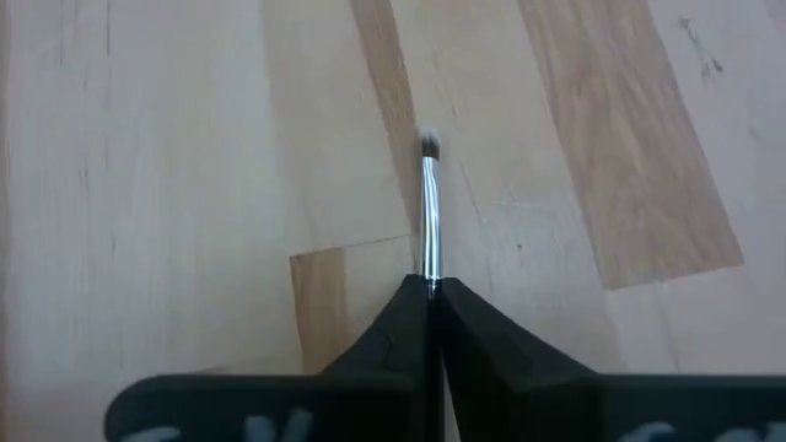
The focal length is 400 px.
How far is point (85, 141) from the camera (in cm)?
10.5
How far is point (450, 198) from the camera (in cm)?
10.9
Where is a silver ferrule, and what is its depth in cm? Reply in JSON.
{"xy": [430, 268], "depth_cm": 10.2}
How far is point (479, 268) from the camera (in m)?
0.106
